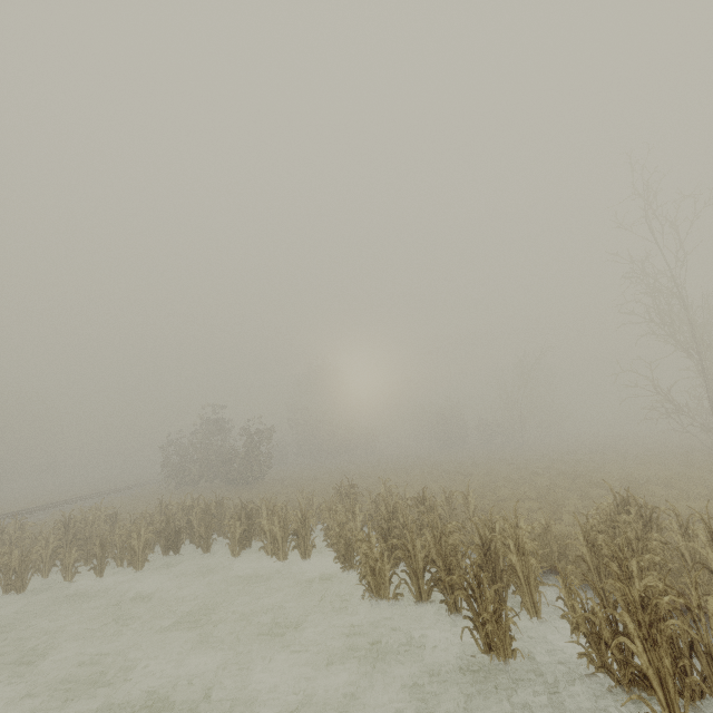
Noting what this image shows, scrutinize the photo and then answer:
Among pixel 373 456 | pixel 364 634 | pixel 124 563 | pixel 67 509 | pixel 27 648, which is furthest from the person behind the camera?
pixel 373 456

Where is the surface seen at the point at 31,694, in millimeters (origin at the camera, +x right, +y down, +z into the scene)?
(-6106, 6357, 6703)

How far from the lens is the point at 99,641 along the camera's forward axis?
8312 millimetres

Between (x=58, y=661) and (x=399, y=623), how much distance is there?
7379 mm

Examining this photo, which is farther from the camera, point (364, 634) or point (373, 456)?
point (373, 456)

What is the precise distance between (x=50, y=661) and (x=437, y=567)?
857cm

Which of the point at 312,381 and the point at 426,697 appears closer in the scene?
the point at 426,697

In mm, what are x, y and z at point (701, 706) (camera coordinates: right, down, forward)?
(4307, 4377, 4453)

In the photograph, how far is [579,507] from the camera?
495 inches

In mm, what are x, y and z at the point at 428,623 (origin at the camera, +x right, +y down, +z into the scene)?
(1512, 5613, 7500)

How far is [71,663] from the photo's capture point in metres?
7.55

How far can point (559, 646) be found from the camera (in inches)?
242

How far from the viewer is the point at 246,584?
1063 centimetres

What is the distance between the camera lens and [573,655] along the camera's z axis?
232 inches

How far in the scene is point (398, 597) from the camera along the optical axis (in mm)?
8750

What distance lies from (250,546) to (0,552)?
24.0ft

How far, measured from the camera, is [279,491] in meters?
24.5

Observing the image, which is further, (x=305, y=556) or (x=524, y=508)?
(x=524, y=508)

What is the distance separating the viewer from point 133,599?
33.7 ft

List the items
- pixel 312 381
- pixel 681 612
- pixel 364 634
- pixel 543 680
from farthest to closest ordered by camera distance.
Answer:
pixel 312 381 > pixel 364 634 > pixel 543 680 > pixel 681 612
